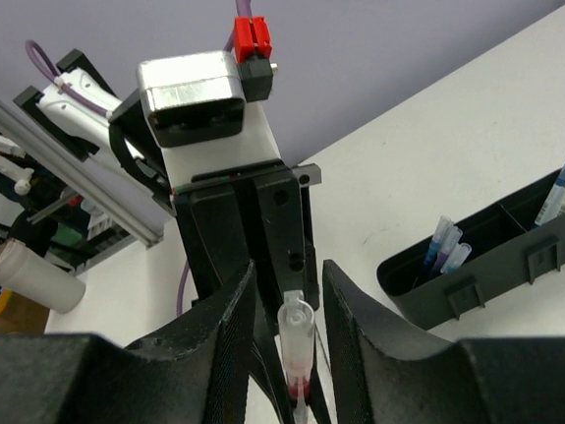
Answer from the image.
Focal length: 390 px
Question: I want to know how far the surface at x=374, y=309 is from the surface at x=221, y=265. (Unit: cm) Format: JSON
Answer: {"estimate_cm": 10.6}

Question: I want to know how far the surface at x=466, y=330 is from the surface at x=548, y=301. (Unit: cm) Format: JSON
Answer: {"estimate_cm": 9.4}

Question: I want to know how far the surface at x=514, y=30 is from the surface at x=458, y=323. (Unit: cm) Format: JSON
Answer: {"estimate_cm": 63.5}

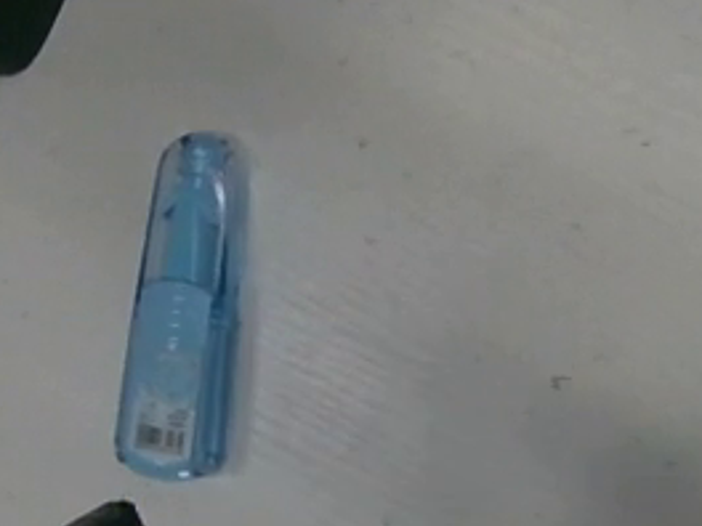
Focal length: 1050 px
Question: I want to know how far the surface at x=67, y=187 is from the surface at x=434, y=351. (Unit: cm) Format: JSON
Answer: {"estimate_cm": 10.8}

Question: I want to know how far the surface at x=333, y=429 is from the surface at x=328, y=354. (Unit: cm) Format: JSON
Answer: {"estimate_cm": 1.8}

Question: I want to know how far the surface at x=485, y=251 is from the surface at x=232, y=474. (Unit: cm) Format: JSON
Answer: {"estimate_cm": 8.5}

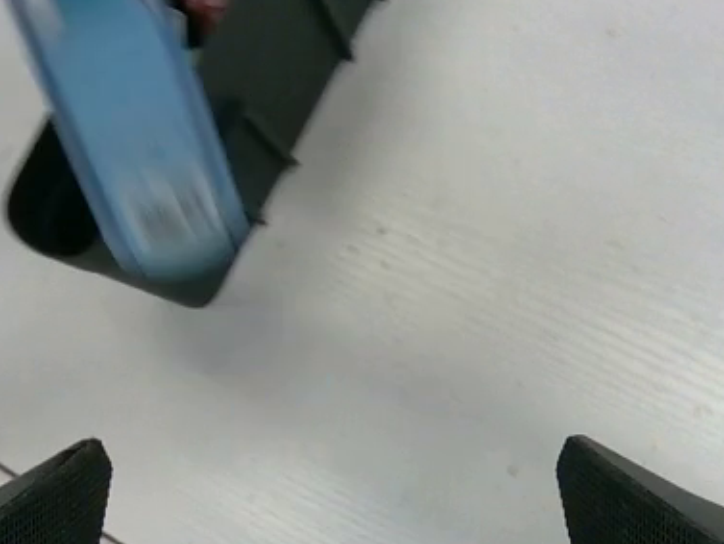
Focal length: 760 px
Question: I want to know how far the surface at x=164, y=379 is from the surface at x=346, y=125. (Unit: cm) Format: JSON
Answer: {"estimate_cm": 15.2}

Question: I want to know how far the surface at x=306, y=68 is from the surface at x=344, y=339. (Unit: cm) Format: JSON
Answer: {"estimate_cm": 12.1}

Question: I want to know how far the surface at x=698, y=10 is from the surface at x=388, y=468. (Unit: cm) Format: JSON
Answer: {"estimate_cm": 24.0}

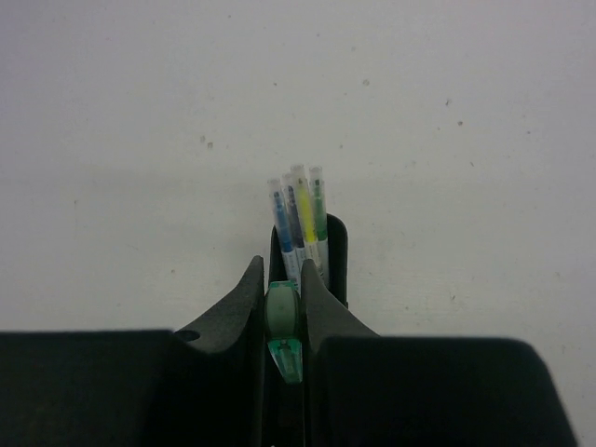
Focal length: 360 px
Question: I want to know how far the surface at x=108, y=286 is from the surface at x=204, y=258. (Unit: cm) Format: JSON
Answer: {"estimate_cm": 9.1}

Question: I want to know how far the surface at x=142, y=293 is from the surface at x=54, y=58. (Unit: cm) Format: JSON
Answer: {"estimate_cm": 29.6}

Question: I want to know how far the surface at x=255, y=278 is from the surface at x=227, y=60. (Unit: cm) Format: JSON
Answer: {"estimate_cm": 34.8}

